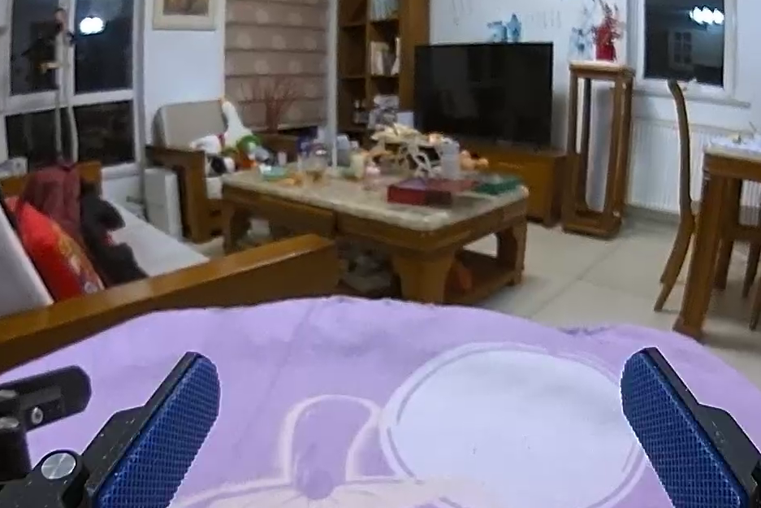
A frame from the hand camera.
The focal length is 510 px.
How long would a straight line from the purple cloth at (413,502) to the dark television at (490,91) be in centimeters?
about 348 cm

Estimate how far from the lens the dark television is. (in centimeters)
about 347 cm

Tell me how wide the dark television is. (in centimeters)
about 70 cm

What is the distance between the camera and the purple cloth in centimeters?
about 21 cm

